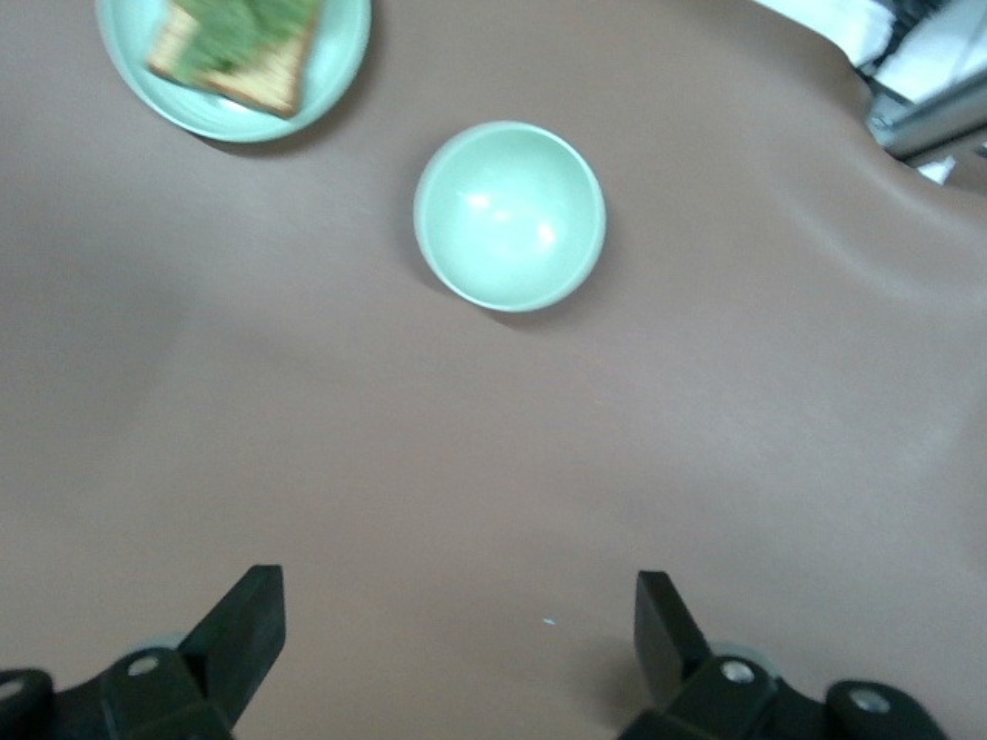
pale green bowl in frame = yes
